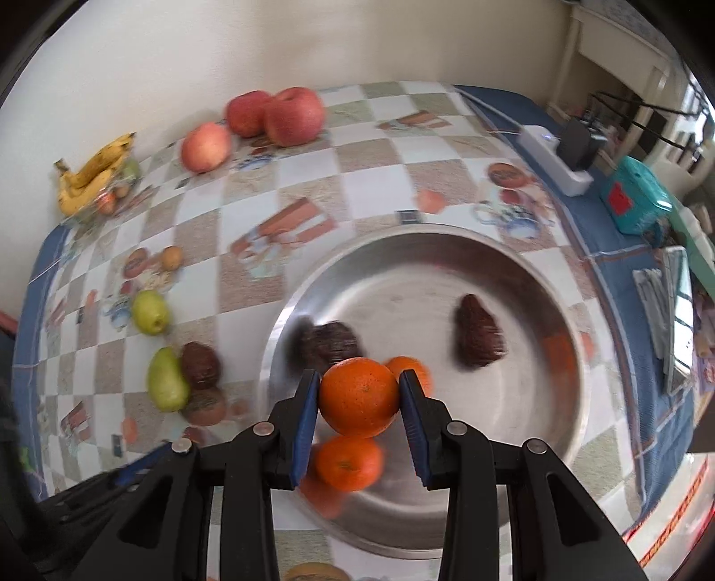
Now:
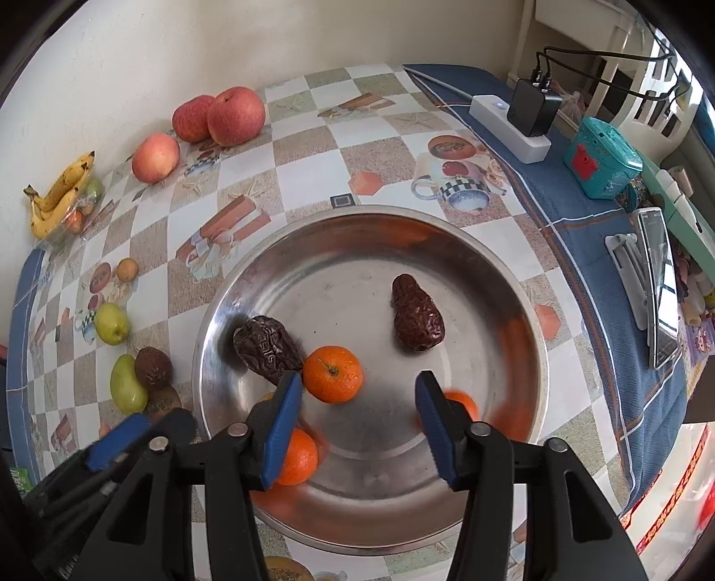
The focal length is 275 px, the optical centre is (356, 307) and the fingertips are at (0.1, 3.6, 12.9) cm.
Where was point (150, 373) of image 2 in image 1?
[202, 371]
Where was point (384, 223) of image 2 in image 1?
[454, 243]
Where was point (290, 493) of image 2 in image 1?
[346, 498]
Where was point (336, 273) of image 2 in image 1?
[403, 287]
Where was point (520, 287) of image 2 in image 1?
[569, 314]
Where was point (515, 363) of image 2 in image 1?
[558, 382]
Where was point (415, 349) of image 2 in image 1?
[478, 364]
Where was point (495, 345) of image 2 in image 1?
[542, 365]
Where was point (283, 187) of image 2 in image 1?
[349, 194]
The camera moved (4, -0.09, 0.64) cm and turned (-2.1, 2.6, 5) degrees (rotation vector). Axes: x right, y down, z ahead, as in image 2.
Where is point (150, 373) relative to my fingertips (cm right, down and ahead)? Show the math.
In image 1: (202, 371)
Lens distortion: too large to triangulate
Estimated depth ~ 15.9 cm
Right of the camera ~ -15.4 cm
Down from the camera ~ 5.0 cm
From the fingertips = (right, down, depth) - fingertips = (-15.4, 5.0, 15.9) - (0.1, 3.6, 12.9) = (-15.5, 1.4, 3.0) cm
Is that point where the fingertips would close? no
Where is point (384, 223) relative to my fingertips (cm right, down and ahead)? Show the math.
In image 1: (454, 243)
Lens distortion: too large to triangulate
Estimated depth ~ 18.8 cm
Right of the camera ~ 2.0 cm
Down from the camera ~ -5.9 cm
From the fingertips = (right, down, depth) - fingertips = (2.0, -5.9, 18.8) - (0.1, 3.6, 12.9) = (1.9, -9.5, 5.9) cm
Is that point where the fingertips would close? no
